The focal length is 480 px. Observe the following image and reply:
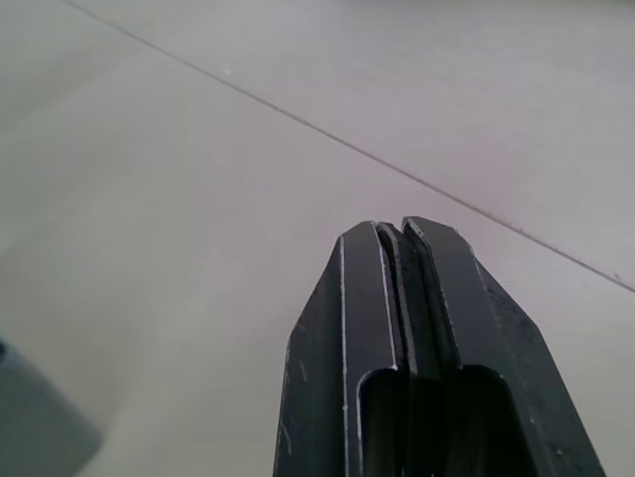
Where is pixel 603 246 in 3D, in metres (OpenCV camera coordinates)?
(0.122, 0.003, 0.197)

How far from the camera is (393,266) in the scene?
2.92 inches

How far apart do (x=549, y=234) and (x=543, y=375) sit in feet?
0.531

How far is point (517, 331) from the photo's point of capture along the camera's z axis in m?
0.063

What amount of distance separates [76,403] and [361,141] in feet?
0.556

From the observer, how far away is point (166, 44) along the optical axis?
0.322 m

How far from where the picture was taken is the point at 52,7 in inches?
13.92

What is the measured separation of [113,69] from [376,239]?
279 millimetres

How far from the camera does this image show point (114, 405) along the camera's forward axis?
0.159 metres

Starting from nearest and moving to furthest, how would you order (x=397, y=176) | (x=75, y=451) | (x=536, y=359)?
(x=536, y=359) → (x=75, y=451) → (x=397, y=176)

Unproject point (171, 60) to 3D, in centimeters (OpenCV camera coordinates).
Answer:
(-9.2, -11.3, 30.6)

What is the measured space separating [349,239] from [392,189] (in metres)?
0.152

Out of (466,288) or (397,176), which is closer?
(466,288)

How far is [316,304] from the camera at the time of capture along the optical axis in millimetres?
69

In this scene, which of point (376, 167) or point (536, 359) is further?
point (376, 167)

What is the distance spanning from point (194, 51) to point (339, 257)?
28.4 centimetres

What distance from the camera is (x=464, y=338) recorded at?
0.195 feet

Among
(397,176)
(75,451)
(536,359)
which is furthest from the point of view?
(397,176)

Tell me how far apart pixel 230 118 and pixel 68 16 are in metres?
0.177

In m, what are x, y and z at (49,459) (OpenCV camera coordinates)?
(-0.076, 0.063, 0.143)

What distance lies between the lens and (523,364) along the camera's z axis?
59mm

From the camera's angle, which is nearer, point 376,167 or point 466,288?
point 466,288

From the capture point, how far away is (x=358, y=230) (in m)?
0.081
